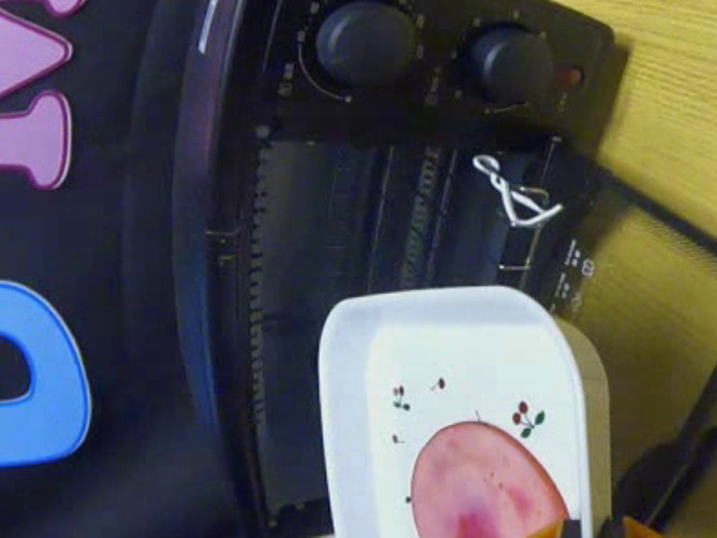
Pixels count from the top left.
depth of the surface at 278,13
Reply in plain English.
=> The surface at 278,13 has a depth from the camera of 0.200 m.
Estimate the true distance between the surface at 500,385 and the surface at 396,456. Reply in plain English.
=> Going straight from the surface at 500,385 to the surface at 396,456 covers 0.075 m.
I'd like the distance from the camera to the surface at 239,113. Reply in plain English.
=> The camera is separated from the surface at 239,113 by 0.218 m.
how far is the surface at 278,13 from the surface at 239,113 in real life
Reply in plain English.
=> The straight-line distance between the surface at 239,113 and the surface at 278,13 is 0.044 m.
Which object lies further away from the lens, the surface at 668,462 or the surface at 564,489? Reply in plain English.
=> Of the two, the surface at 668,462 and the surface at 564,489, the farther is the surface at 668,462.
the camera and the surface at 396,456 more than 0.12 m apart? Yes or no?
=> yes
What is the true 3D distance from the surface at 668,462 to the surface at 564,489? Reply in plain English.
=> The actual distance between the surface at 668,462 and the surface at 564,489 is close to 0.110 m.
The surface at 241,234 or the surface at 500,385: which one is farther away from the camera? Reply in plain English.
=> Of the surface at 241,234 and the surface at 500,385, the camera is farther from the surface at 241,234.
